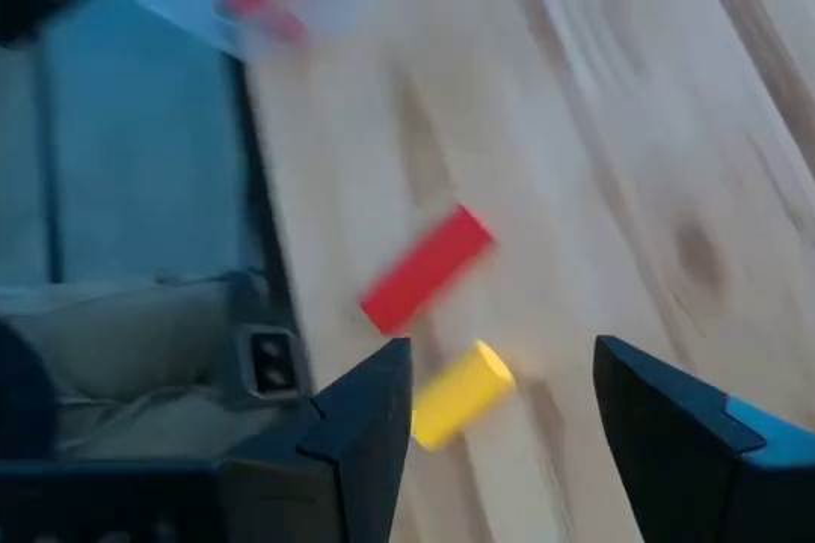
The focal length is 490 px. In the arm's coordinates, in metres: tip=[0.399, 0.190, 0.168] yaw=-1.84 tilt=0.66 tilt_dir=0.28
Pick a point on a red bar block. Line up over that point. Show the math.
Red bar block: pixel (450, 248)
Going straight down, the gripper lands at: (601, 364)
Offset right in the picture ≈ -0.082 m
Offset up in the picture ≈ 0.069 m
Picture right, in the arm's axes = (cos(yaw), sin(yaw)) = (cos(-1.84), sin(-1.84)) = (-0.266, -0.964)
Picture up, in the arm's axes = (-sin(yaw), cos(yaw)) = (0.964, -0.266)
Move = offset right × picture right + offset up × picture up = -0.082 × (-0.266, -0.964) + 0.069 × (0.964, -0.266) = (0.088, 0.061) m
New position = tip + move = (0.399, 0.190) + (0.088, 0.061) = (0.487, 0.251) m
Distance to move = √(0.088² + 0.061²) = 0.107 m
Already lined up (within 0.02 m)? 0.107 ≥ 0.02, so no
